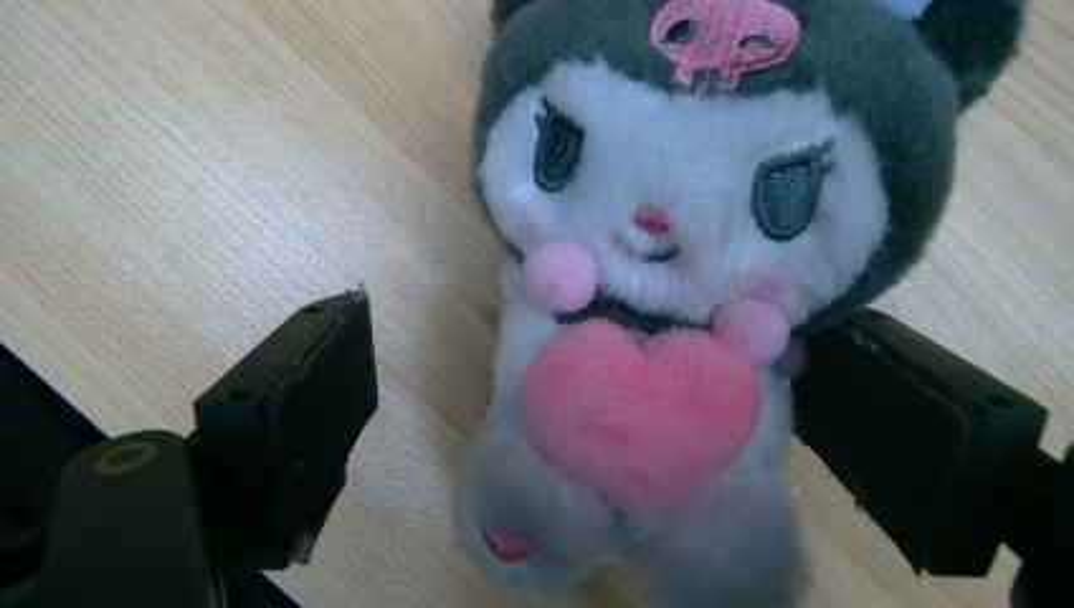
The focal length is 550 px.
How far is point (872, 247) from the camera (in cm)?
7.4
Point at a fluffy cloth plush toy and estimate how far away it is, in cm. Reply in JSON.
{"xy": [718, 133], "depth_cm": 7.0}
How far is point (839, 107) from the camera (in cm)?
6.9
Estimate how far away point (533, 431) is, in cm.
7.1
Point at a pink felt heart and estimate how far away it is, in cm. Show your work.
Location: (642, 409)
Edges: (550, 342), (727, 465)
Span in pixels = √((727 − 550)² + (465 − 342)²) = 216 px
Actual span ≈ 2.7 cm
Depth = focal length × actual span ÷ span in pixels = 550 × 2.7 ÷ 216 = 6.9 cm
